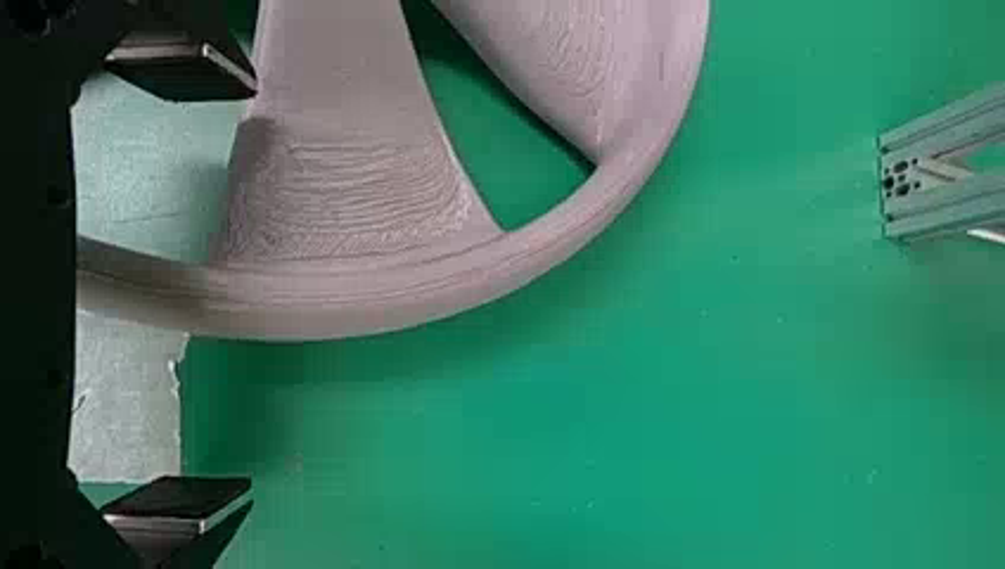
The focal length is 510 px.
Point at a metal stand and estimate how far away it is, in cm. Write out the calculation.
Position in the image: (944, 200)
Edge pixels: (942, 110), (942, 235)
Size in pixels = 235 - 110 = 125 px
Real size ≈ 6.4 cm
Depth = focal length * real size / size in pixels = 510 * 6.4 / 125 = 26.1 cm
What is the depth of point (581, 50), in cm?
20.1
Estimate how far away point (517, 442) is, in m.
0.188
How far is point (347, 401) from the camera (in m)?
0.171
